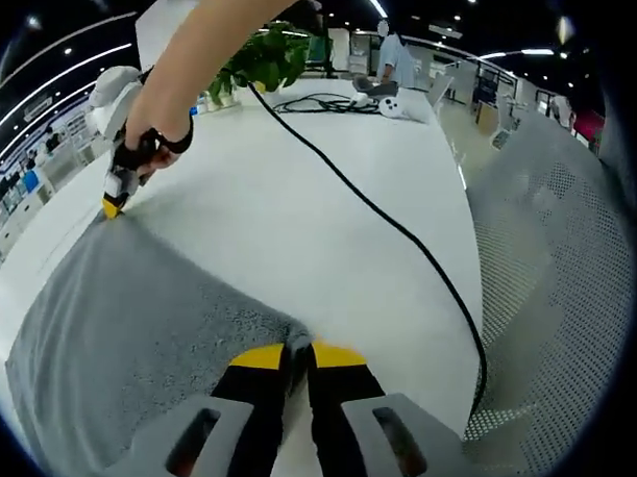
Of the grey towel at (x=137, y=324) and the white table at (x=292, y=198), the one sitting further away is the white table.
From the viewpoint of this photo, the potted plant at (x=262, y=57) is 454 mm away.
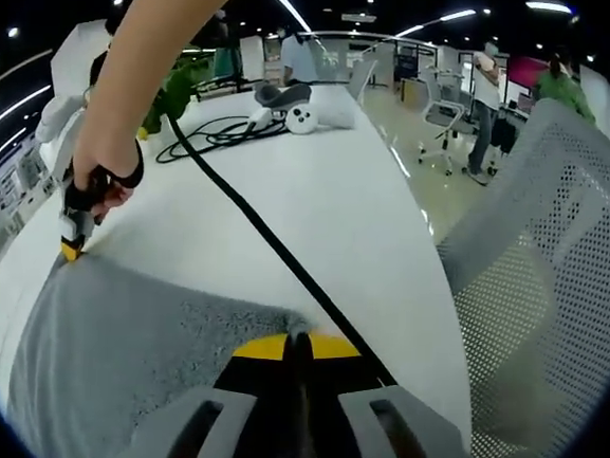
Of the white table at (x=335, y=198) and pixel (x=214, y=350), the one sitting further away is the white table at (x=335, y=198).
From the viewpoint of this photo, pixel (x=349, y=249) is 178 mm away.
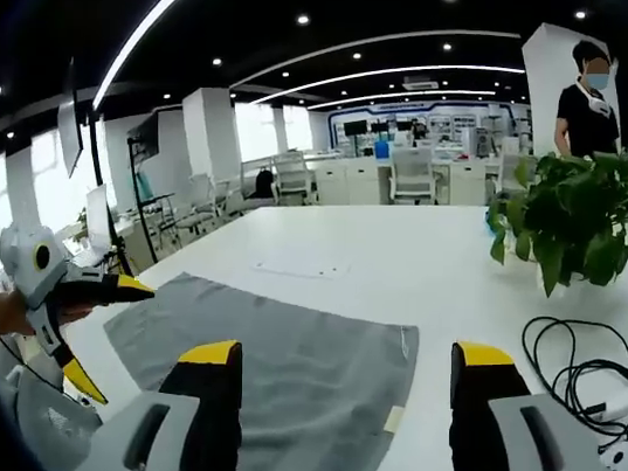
Of pixel (x=278, y=276) and the towel at (x=284, y=367), the one sitting further away is pixel (x=278, y=276).
From the viewpoint of this photo, pixel (x=326, y=103) is 6271 mm away.
